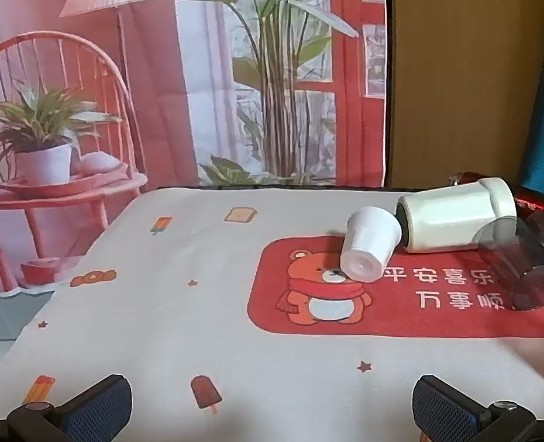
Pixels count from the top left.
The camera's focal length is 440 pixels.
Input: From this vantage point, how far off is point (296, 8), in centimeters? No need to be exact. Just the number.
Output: 71
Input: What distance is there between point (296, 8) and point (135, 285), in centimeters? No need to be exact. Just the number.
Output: 54
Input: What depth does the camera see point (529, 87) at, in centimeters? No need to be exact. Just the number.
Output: 58
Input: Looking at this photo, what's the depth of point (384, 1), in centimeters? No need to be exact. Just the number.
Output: 71
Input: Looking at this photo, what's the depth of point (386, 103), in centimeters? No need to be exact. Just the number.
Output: 81
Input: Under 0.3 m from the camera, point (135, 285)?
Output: No.
